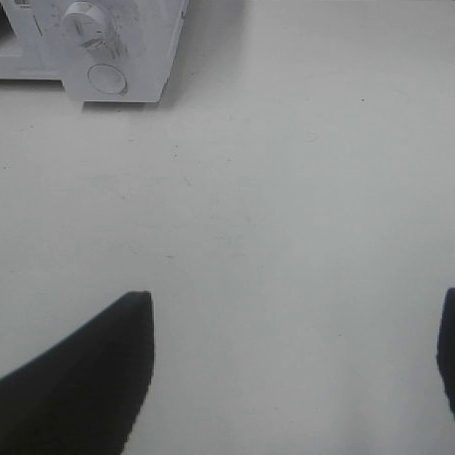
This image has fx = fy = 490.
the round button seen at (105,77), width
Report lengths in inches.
1.4in
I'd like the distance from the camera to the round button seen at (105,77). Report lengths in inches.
19.3in
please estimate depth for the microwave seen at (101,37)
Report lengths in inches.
17.3in
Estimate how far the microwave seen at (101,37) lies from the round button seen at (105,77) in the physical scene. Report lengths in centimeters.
5.9cm
